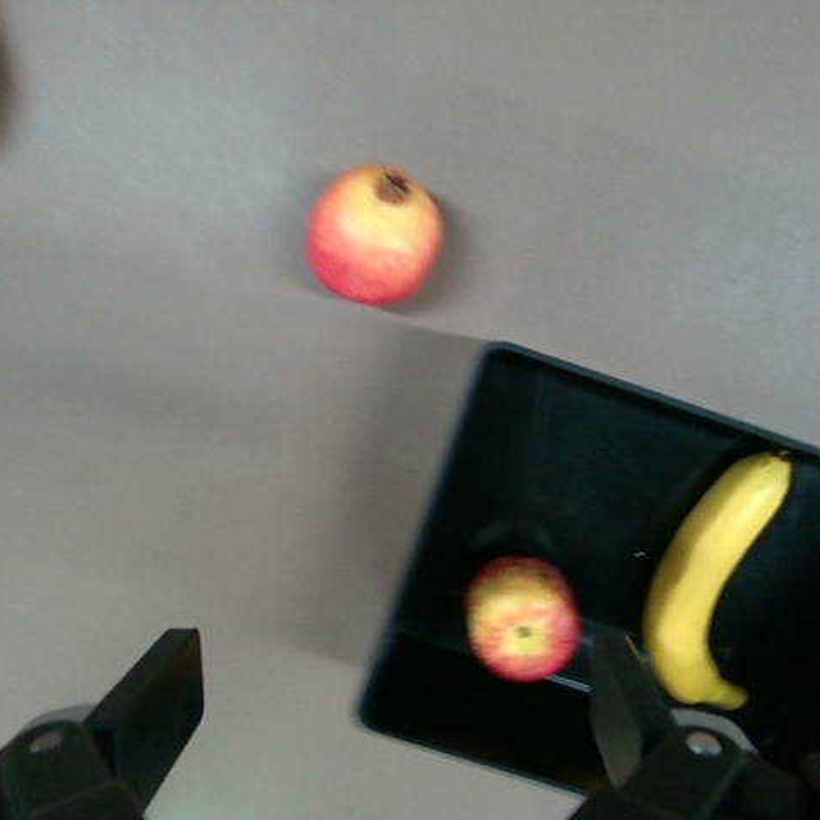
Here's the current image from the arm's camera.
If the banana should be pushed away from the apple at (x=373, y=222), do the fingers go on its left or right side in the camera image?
left
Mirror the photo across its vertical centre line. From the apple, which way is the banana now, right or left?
left
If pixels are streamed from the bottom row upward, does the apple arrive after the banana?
yes
